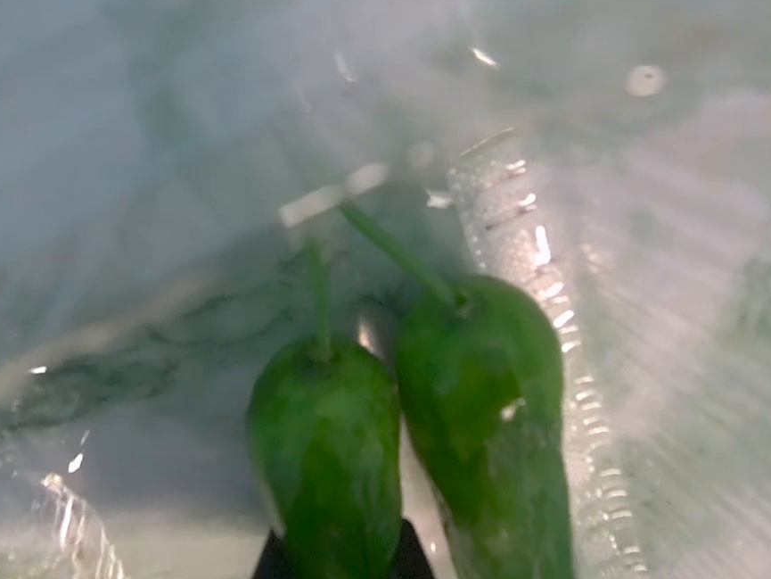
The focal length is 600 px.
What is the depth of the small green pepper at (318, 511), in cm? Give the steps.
Actual size ~ 1.7 cm
Opposite edges: (272, 517), (400, 503)
Size in the image = sqrt((400 - 272)**2 + (517 - 503)**2) = 129 px
Depth = focal length * actual size / size in the image = 600 * 1.7 / 129 = 7.9 cm
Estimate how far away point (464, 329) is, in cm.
8.2
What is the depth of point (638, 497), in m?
0.119
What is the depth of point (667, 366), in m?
0.108
